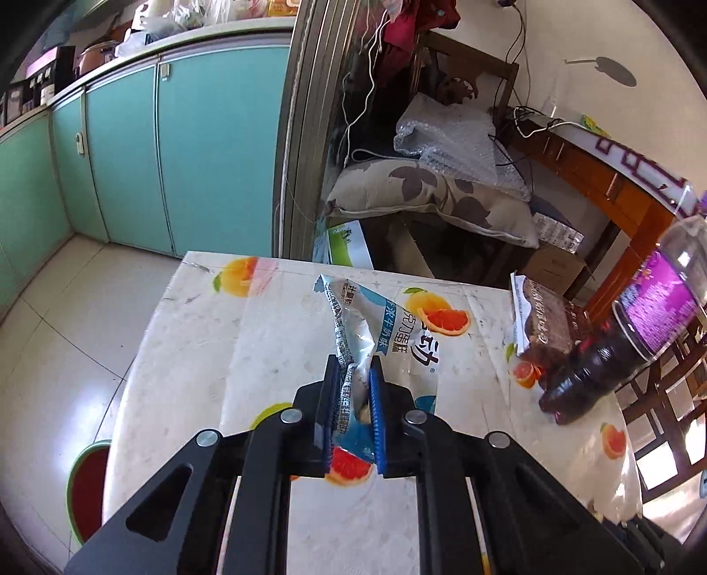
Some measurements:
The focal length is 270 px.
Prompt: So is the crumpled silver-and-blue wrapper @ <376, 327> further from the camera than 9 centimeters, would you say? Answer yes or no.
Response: yes

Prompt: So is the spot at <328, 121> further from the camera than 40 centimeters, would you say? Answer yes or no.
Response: no

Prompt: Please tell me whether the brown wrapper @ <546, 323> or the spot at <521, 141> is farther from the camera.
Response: Of the two, the brown wrapper @ <546, 323> and the spot at <521, 141>, the farther is the spot at <521, 141>.

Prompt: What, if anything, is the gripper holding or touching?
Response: It appears to be holding a crumpled white and blue plastic wrapper between its fingers.

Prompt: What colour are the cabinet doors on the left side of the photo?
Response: Turquoise green

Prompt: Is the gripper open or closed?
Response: The gripper is partly open, with a narrow gap between its two fingers.

